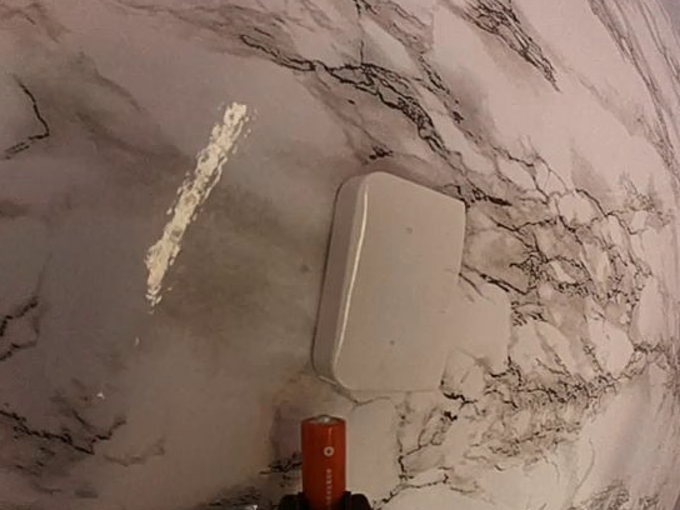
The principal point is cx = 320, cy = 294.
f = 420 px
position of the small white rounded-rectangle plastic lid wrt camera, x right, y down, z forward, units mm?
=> (18, -8, 103)
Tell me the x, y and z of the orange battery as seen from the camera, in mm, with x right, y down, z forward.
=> (0, 29, 85)
